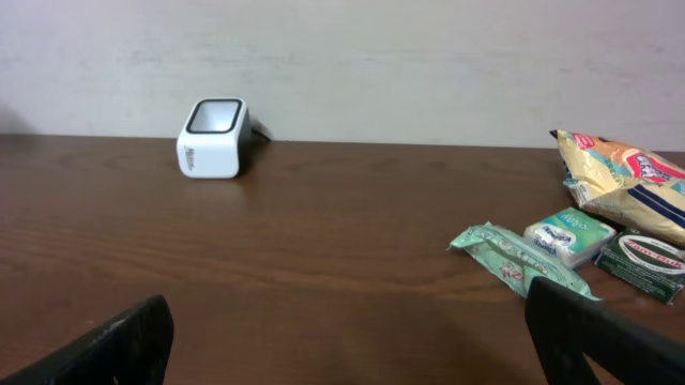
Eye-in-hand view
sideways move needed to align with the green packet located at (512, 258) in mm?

Best guess: 149 mm to the right.

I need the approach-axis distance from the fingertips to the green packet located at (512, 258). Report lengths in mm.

It's 179 mm.

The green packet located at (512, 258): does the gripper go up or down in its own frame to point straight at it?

You'd move down.

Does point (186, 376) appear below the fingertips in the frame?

Yes.

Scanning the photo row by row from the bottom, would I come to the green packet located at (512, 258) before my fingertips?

No.

